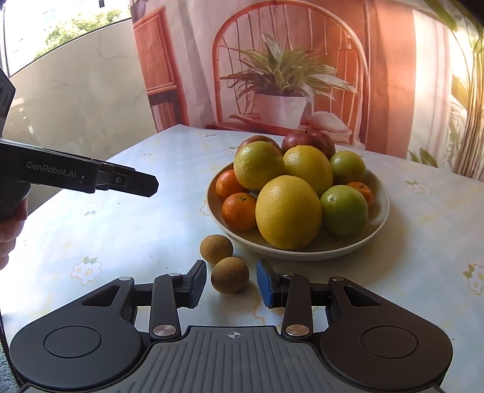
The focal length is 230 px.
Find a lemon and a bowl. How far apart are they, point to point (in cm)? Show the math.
Lemon: at (288, 206), depth ≈ 16.0 cm
Bowl: at (326, 245), depth ≈ 18.4 cm
Offset across the image ≈ 5.4 cm
Depth offset = 18.4 - 16.0 = 2.4 cm
Straight-line distance = √(offset across the image² + depth offset²) = √(5.4² + 2.4²) = 5.9 cm
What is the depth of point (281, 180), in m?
0.175
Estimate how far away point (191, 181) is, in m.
0.321
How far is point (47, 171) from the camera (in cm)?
9.5
